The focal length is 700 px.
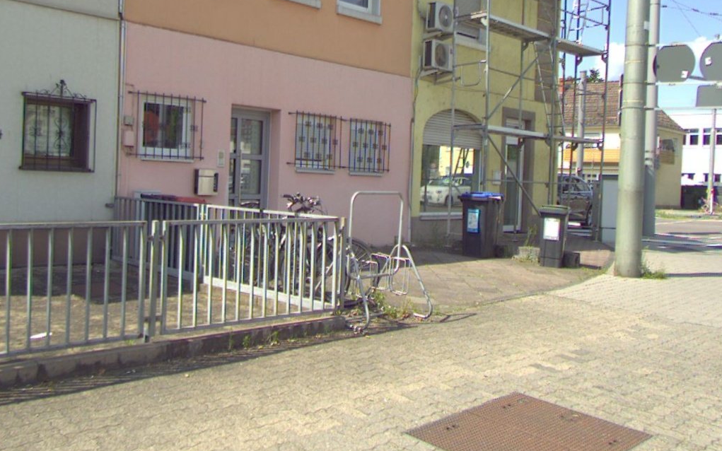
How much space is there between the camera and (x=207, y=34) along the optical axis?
1019 centimetres

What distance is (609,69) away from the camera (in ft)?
55.4

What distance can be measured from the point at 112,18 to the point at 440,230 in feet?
26.1

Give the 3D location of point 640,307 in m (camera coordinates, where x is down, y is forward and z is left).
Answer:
(0.87, 8.37, -3.06)

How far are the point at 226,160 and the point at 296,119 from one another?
156 centimetres

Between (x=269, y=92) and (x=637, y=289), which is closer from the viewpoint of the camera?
(x=637, y=289)

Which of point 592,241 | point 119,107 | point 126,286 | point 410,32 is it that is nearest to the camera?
point 126,286

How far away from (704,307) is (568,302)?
1516mm

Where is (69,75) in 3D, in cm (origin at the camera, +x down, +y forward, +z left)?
(-185, 854, 374)

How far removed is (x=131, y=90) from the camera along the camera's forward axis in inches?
365

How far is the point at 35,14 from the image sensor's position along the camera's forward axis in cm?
814

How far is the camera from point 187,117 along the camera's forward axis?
393 inches

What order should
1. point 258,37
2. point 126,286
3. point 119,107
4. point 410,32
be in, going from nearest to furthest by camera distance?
point 126,286, point 119,107, point 258,37, point 410,32

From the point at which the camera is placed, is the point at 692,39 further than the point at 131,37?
Yes

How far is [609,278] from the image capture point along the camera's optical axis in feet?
34.1

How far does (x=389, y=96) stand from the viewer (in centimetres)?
1330

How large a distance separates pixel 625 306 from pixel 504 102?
863 centimetres

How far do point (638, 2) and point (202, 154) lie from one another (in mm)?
6771

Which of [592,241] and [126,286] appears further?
[592,241]

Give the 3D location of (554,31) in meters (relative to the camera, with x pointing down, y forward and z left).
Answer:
(-3.89, 15.02, -3.97)

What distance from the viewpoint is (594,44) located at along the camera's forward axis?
1649 centimetres

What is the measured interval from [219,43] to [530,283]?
550cm

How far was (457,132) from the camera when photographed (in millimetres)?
15238
